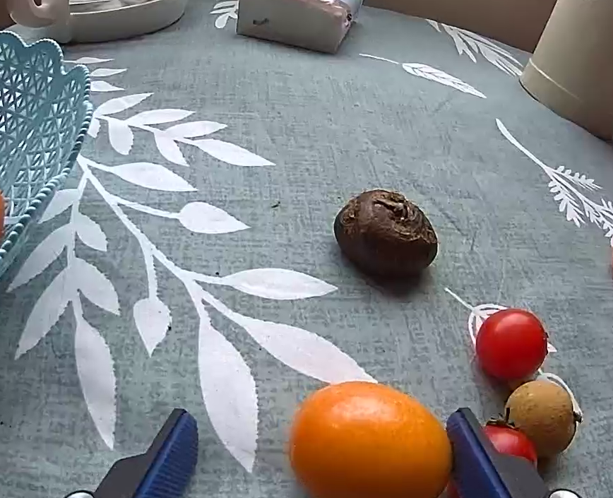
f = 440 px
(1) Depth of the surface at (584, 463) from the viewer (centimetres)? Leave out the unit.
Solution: 12.5
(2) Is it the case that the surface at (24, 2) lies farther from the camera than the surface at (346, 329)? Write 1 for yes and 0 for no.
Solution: 1
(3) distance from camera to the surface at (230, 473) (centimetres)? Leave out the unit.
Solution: 11.0
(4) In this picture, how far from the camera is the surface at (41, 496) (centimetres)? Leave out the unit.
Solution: 9.1
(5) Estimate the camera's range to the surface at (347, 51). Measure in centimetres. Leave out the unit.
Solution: 35.7
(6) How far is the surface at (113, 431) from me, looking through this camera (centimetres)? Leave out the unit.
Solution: 11.2
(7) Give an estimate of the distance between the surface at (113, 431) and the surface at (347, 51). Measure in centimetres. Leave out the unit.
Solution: 34.8
